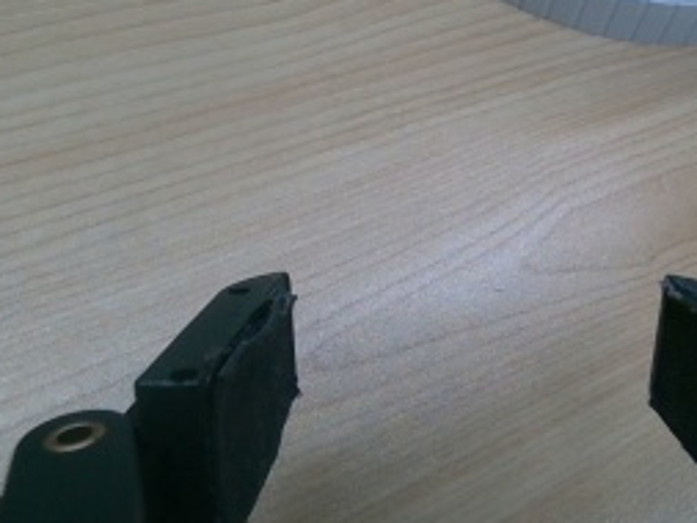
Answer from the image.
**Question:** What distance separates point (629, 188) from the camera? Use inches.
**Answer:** 6.3 in

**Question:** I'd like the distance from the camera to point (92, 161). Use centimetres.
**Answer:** 15.5 cm

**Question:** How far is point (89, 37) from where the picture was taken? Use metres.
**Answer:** 0.178 m

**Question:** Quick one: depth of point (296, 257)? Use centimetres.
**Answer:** 14.4 cm

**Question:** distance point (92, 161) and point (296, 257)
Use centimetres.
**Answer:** 5.7 cm

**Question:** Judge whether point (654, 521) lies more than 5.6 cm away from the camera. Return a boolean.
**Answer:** True

